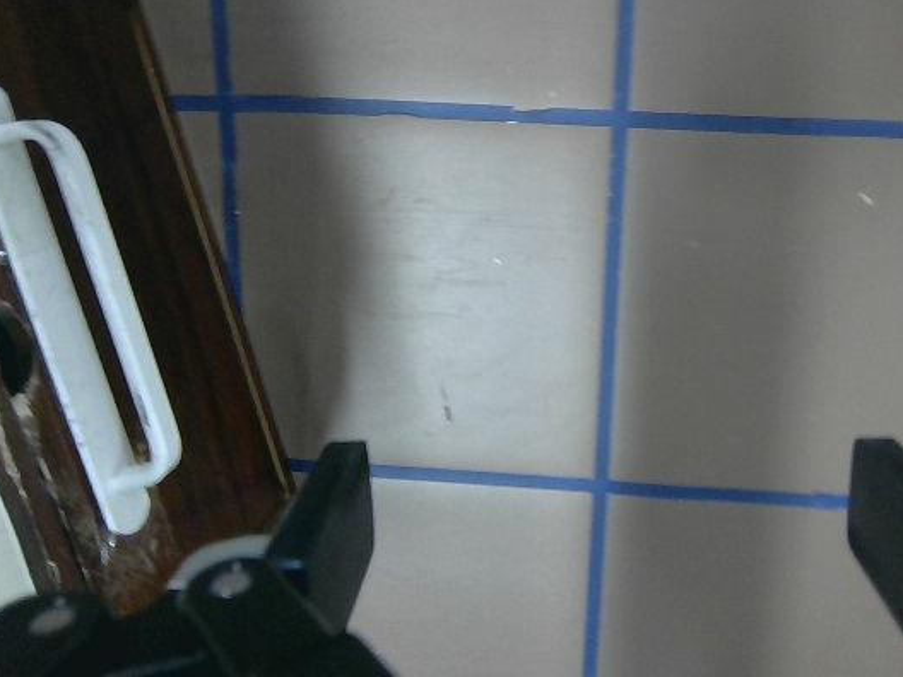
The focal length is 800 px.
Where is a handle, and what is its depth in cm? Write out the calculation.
Pixel: (120, 479)
Endpoints: (18, 122), (148, 513)
Size in the image = √((148 − 18)² + (513 − 122)²) = 412 px
Real size ≈ 18.4 cm
Distance from the camera = focal length × real size / size in the image = 800 × 18.4 / 412 = 35.7 cm
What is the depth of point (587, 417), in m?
0.516
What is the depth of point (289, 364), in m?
0.519
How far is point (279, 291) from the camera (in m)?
0.507
